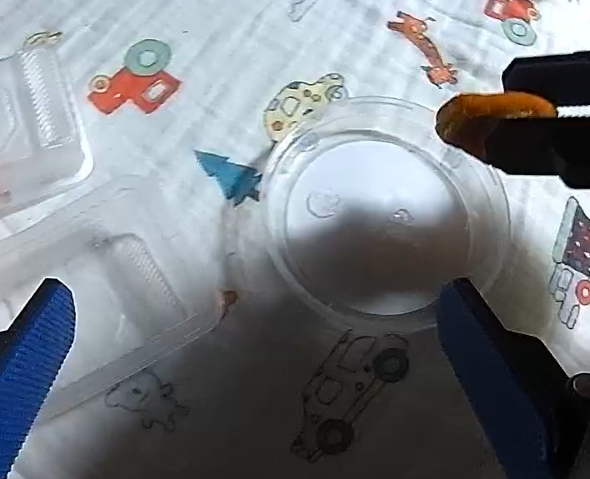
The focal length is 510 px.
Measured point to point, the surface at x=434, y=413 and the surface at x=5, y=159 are 6.9 inches apart.
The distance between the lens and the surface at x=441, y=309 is 4.7 inches.
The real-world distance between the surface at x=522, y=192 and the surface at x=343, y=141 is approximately 3.3 inches.
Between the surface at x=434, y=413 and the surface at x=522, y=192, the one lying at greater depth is the surface at x=522, y=192.
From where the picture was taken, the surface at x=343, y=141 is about 8.4 inches away.
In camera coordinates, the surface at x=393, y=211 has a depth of 8.0 inches.
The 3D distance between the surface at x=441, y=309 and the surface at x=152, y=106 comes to 5.8 inches.
